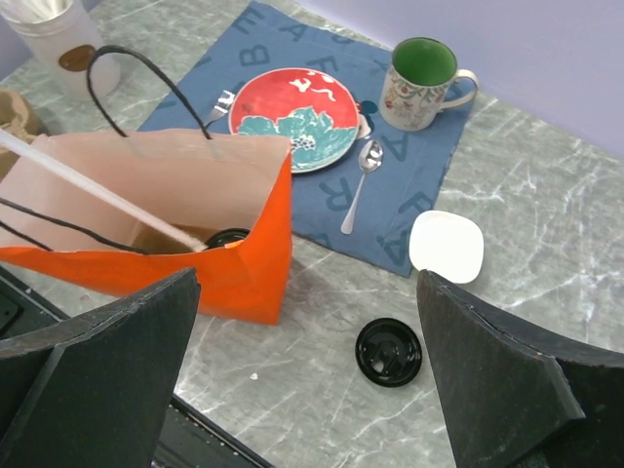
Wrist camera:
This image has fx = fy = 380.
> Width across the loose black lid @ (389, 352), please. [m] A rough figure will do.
About 0.09 meters, judging by the image.
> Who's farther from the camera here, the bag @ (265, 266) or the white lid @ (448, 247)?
The white lid is the farther one.
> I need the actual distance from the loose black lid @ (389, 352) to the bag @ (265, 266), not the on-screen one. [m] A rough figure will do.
Looks like 0.24 meters.
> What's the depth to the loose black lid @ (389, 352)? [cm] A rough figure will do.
Roughly 52 centimeters.
